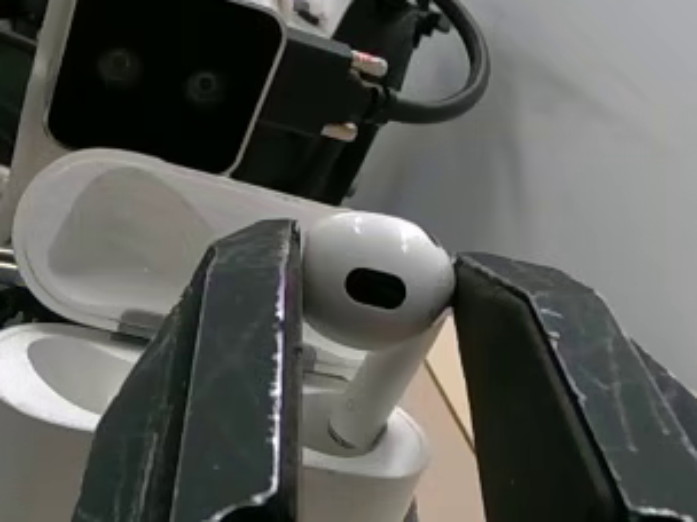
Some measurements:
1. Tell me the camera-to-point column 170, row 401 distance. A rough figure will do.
It's about 7cm away.
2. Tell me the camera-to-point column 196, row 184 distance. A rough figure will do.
It's about 15cm away.
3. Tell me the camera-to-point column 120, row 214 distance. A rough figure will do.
It's about 15cm away.
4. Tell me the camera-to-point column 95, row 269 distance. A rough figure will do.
It's about 15cm away.
